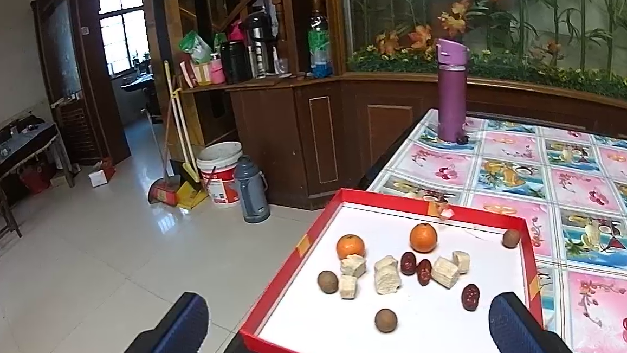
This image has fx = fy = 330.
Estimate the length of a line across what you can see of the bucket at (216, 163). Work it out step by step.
True span ≈ 39.3 cm
Opposite edges: (219, 142), (219, 205)
Span in the image = 205 - 142 = 63 px
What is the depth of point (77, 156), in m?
2.978
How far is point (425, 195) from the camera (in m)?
0.516
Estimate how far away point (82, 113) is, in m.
2.713
